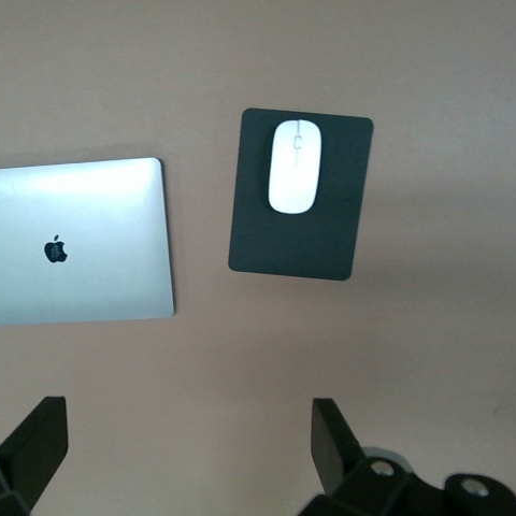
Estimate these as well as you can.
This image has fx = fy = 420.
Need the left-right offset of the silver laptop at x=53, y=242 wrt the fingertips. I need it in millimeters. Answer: left by 206 mm
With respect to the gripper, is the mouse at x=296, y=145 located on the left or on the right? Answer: right
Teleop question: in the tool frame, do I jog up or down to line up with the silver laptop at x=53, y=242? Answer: up
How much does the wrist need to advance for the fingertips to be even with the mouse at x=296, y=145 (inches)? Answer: about 14.0 in
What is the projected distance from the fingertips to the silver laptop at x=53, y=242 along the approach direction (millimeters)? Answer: about 395 mm
